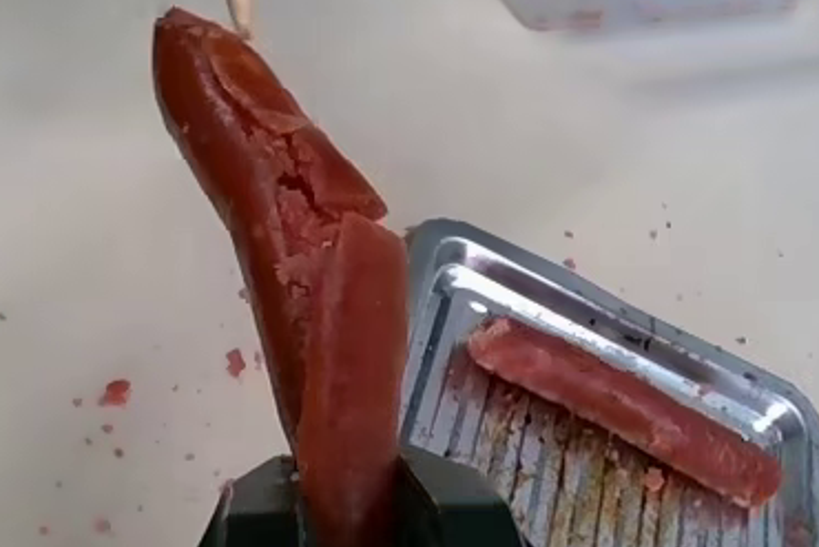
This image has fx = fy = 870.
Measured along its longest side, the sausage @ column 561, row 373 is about 0.093 meters.
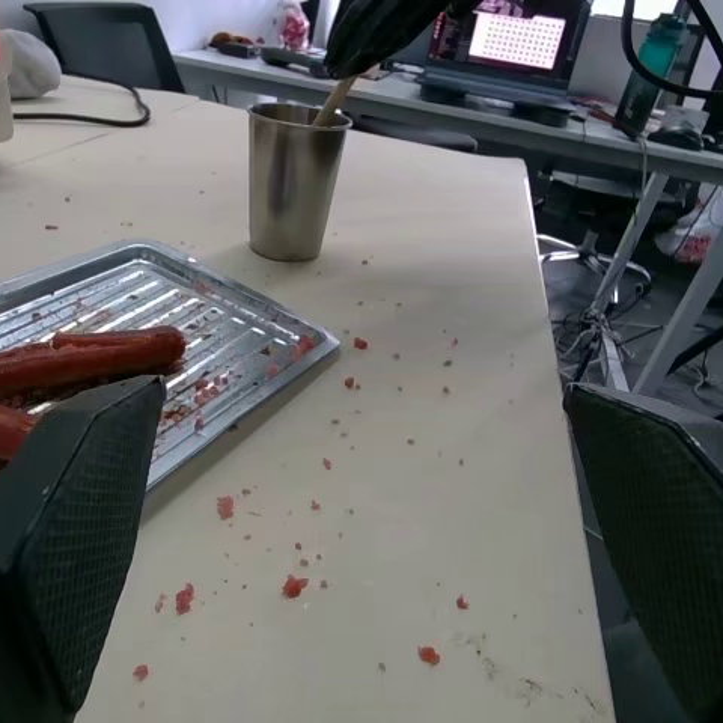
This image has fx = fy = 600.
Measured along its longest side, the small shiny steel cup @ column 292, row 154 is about 0.103 meters.
